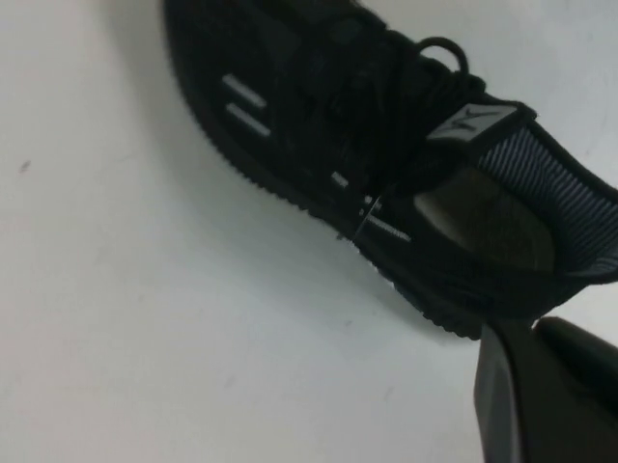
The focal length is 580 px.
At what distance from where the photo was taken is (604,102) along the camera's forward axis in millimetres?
360

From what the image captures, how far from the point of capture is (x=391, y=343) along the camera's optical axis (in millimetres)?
312

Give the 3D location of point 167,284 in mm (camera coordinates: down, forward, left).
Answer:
(19, 288, 68)

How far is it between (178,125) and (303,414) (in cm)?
15.9

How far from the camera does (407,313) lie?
316 millimetres

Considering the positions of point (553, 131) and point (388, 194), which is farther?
point (553, 131)

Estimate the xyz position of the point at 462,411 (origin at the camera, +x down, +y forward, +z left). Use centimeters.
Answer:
(9.0, 31.7, -8.4)

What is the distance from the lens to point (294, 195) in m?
0.290

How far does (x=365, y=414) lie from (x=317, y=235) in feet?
0.315

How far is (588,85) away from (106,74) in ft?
0.913

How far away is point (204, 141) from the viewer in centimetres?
30.0

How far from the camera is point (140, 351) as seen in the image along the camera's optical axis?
28.2cm

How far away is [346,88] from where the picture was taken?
0.275 meters

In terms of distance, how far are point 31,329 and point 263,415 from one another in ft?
0.382

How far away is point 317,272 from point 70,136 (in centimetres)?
13.8

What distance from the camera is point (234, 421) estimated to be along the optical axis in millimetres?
289

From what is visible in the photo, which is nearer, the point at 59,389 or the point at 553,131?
the point at 59,389

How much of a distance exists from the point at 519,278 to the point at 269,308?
0.121 metres

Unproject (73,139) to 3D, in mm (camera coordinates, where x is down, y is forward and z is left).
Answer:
(-51, 285, 112)

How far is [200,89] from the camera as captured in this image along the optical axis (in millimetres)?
284
